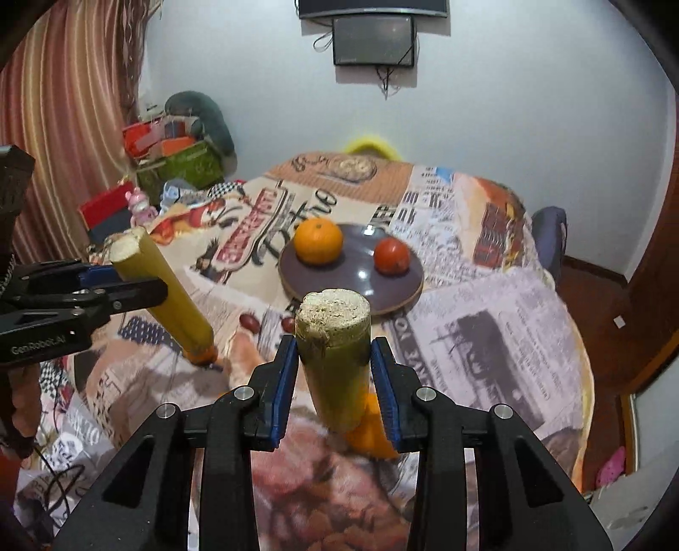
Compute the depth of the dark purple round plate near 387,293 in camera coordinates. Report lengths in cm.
31.9 cm
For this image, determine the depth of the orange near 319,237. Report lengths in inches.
13.0 in
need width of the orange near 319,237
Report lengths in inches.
2.6 in
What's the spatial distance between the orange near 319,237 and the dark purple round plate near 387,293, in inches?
4.4 in
